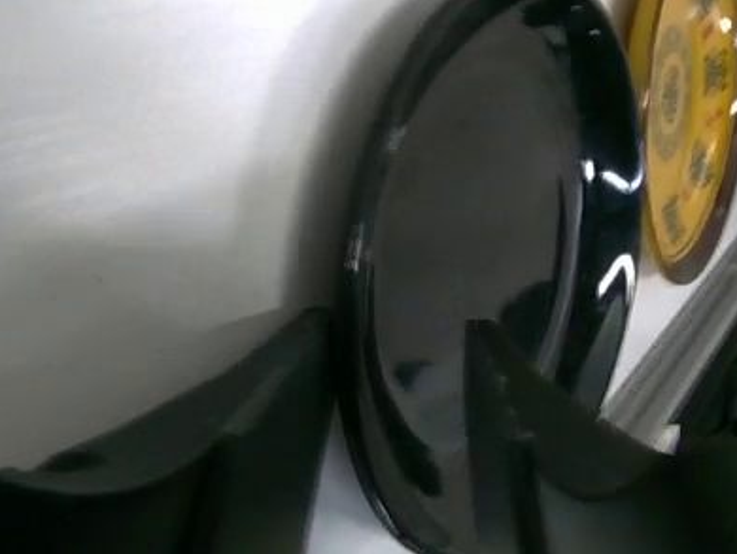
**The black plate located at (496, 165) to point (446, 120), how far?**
That's roughly 1.0 inches.

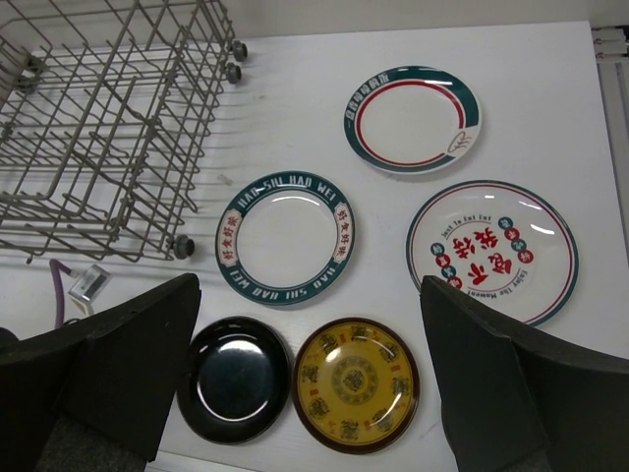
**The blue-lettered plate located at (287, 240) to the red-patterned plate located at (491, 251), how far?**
That's roughly 10.6 inches.

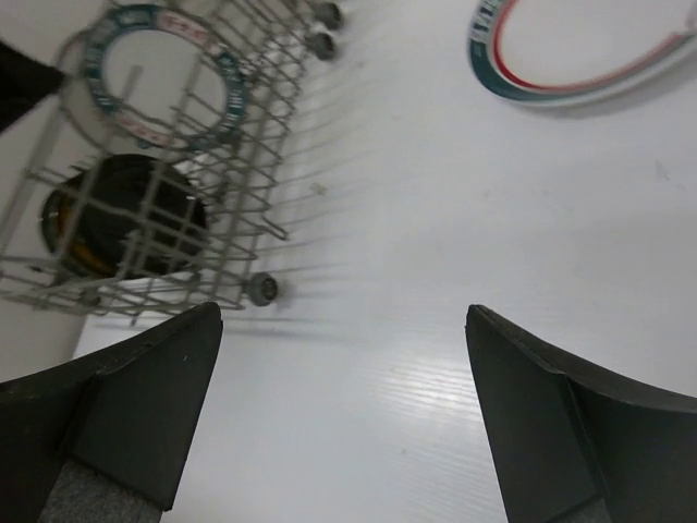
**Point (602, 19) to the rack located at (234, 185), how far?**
That's roughly 16.4 inches.

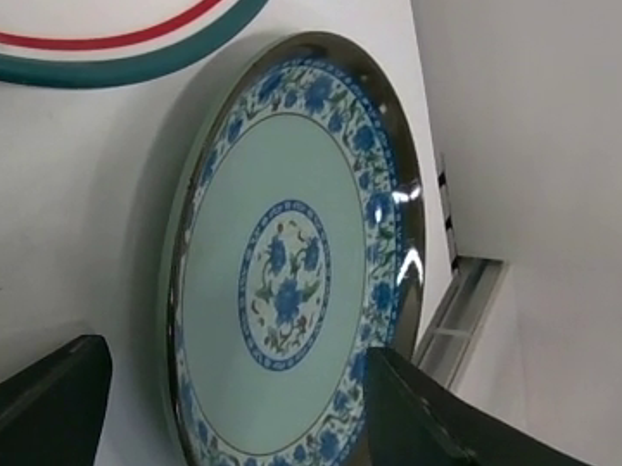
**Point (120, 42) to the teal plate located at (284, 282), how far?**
That's roughly 4.1 inches.

